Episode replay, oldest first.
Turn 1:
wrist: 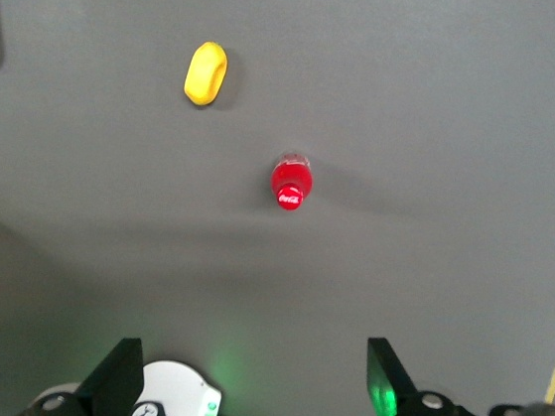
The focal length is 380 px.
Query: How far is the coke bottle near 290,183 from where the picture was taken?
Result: Roughly 41.3 cm
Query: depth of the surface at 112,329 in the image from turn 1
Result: Roughly 66.4 cm
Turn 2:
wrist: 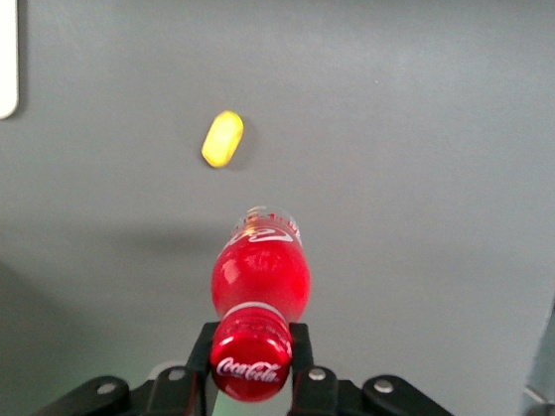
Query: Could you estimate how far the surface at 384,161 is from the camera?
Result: Roughly 60.5 cm
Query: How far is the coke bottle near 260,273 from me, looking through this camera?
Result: Roughly 17.1 cm
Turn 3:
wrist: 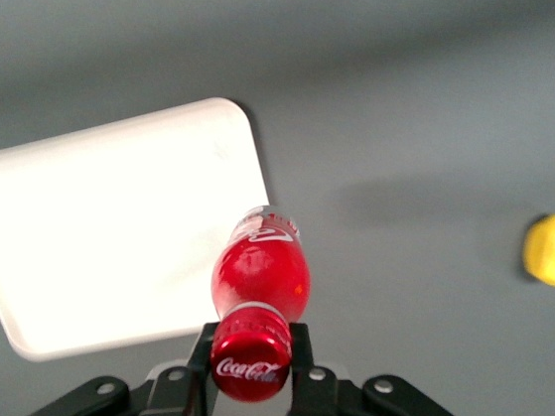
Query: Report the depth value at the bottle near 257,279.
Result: Roughly 17.0 cm
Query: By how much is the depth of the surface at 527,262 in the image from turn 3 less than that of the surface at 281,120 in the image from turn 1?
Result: 10.7 cm
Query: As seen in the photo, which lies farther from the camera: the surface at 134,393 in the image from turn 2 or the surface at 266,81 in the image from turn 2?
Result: The surface at 266,81 in the image from turn 2
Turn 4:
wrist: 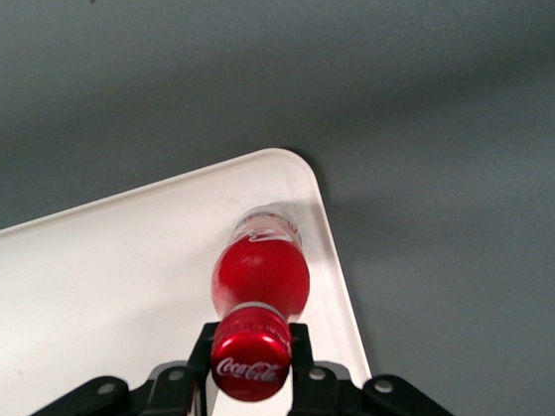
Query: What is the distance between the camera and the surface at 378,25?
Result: Roughly 29.4 cm
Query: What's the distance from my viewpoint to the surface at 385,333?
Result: Roughly 32.5 cm
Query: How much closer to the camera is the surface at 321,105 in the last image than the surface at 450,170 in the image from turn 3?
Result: 13.2 cm
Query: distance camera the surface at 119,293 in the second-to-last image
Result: Roughly 47.6 cm
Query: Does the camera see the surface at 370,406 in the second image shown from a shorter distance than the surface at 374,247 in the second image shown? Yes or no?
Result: Yes
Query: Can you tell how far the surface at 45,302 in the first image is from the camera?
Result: Roughly 65.5 cm
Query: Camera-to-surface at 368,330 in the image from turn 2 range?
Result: Roughly 67.1 cm
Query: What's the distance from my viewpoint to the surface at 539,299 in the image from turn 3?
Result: Roughly 46.5 cm
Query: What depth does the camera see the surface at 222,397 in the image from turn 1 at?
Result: Roughly 69.8 cm
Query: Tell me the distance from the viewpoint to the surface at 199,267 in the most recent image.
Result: Roughly 32.0 cm
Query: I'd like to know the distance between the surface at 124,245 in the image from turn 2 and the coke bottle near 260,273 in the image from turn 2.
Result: Roughly 51.2 cm
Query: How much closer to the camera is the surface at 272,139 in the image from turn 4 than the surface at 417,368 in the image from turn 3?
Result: 18.3 cm
